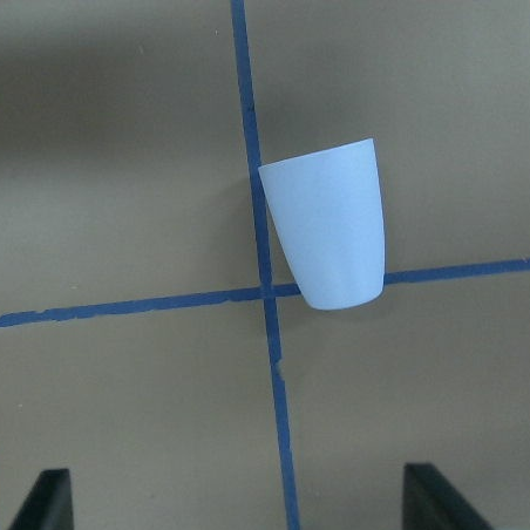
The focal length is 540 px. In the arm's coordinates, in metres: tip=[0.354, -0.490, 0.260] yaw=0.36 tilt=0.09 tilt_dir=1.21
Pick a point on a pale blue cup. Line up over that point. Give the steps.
Pale blue cup: at (323, 194)
Going straight down, the gripper lands at: (192, 346)
Offset right in the picture ≈ 0.082 m
Offset up in the picture ≈ 0.106 m
Picture right, in the arm's axes = (cos(yaw), sin(yaw)) = (cos(0.36), sin(0.36)) = (0.936, 0.352)
Picture up, in the arm's axes = (-sin(yaw), cos(yaw)) = (-0.352, 0.936)
Move = offset right × picture right + offset up × picture up = 0.082 × (0.936, 0.352) + 0.106 × (-0.352, 0.936) = (0.039, 0.128) m
Goal = tip + move = (0.354, -0.490) + (0.039, 0.128) = (0.393, -0.362) m
Distance to move = √(0.039² + 0.128²) = 0.134 m
Lined up already (within 0.02 m)? 0.134 ≥ 0.02, so no
